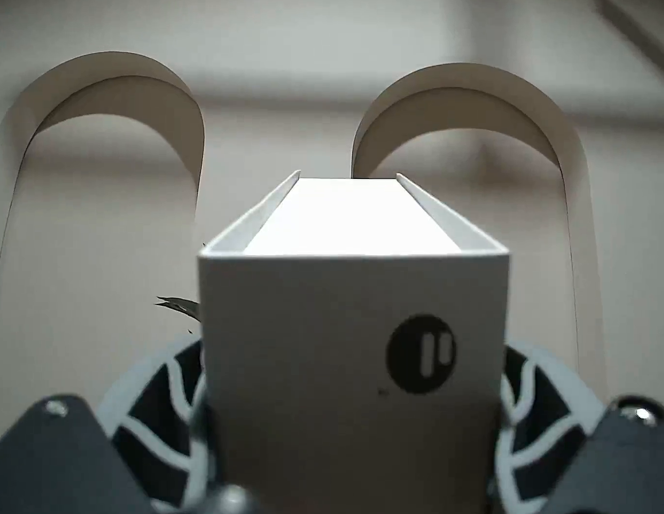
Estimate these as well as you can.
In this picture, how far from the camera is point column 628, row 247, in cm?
143.7
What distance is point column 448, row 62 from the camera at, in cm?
156.9
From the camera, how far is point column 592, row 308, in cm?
146.8
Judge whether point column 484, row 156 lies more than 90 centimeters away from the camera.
yep
